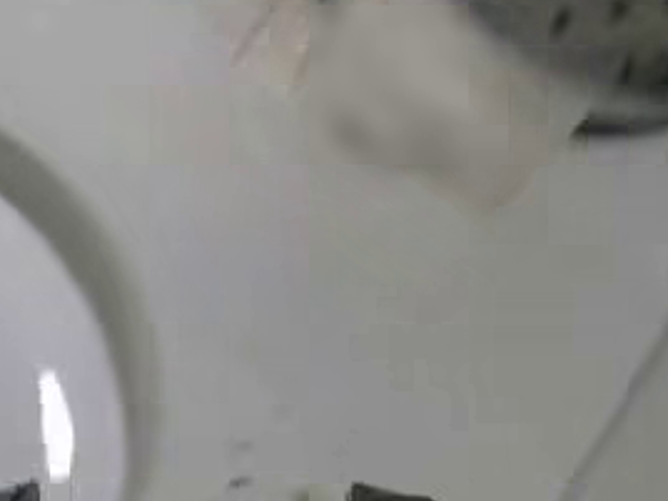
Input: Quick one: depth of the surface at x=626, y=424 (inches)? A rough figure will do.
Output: 21
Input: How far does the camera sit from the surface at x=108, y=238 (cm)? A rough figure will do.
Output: 41
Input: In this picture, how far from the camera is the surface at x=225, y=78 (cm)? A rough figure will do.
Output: 42
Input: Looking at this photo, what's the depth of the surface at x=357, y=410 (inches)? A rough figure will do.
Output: 19
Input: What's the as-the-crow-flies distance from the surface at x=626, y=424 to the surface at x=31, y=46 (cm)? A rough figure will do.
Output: 41
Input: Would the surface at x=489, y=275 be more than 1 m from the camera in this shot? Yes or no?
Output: no
